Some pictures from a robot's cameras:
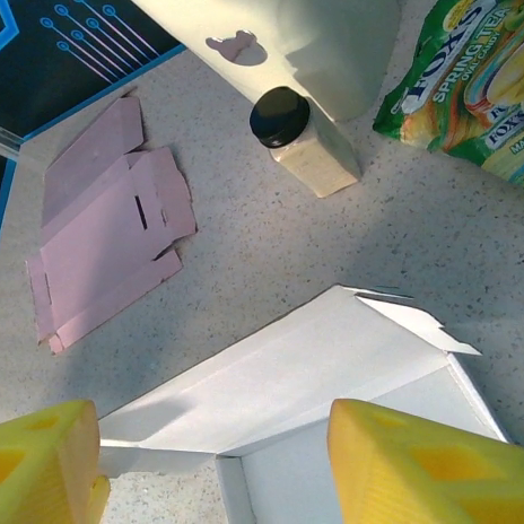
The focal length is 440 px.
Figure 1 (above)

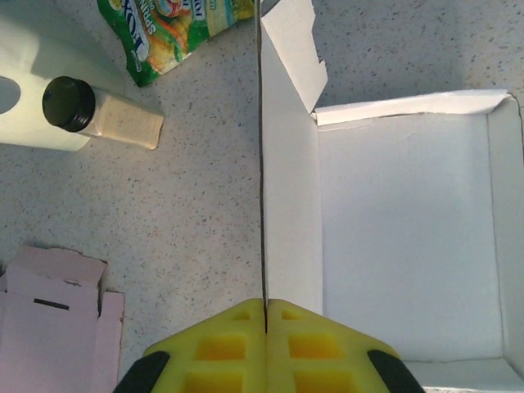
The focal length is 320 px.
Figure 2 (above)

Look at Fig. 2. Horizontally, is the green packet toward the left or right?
left

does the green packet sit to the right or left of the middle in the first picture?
right

